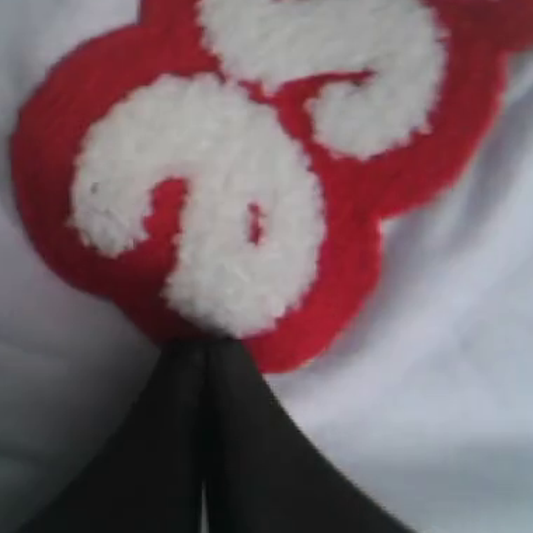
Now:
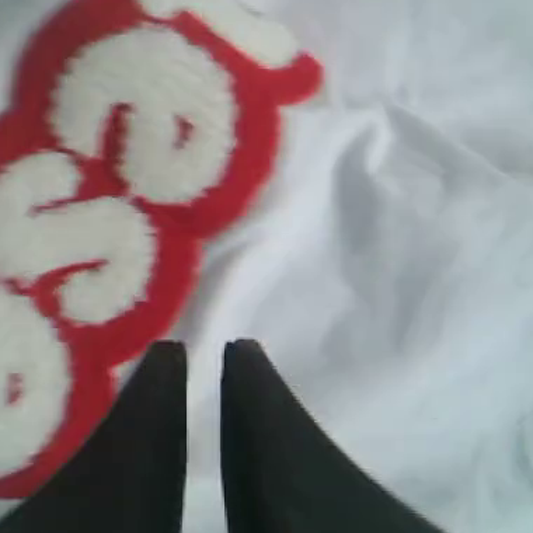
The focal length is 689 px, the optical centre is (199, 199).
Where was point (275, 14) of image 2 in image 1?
out of view
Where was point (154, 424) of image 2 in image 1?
on the gripper
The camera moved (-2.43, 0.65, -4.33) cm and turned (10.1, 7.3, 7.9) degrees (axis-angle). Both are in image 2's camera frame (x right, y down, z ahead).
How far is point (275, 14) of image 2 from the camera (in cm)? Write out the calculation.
In image 1: out of view, so can't triangulate
Depth by eye ≈ 21.4 cm
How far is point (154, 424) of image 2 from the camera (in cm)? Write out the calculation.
In image 1: it moves with the camera, so can't triangulate
Depth by eye ≈ 8.8 cm
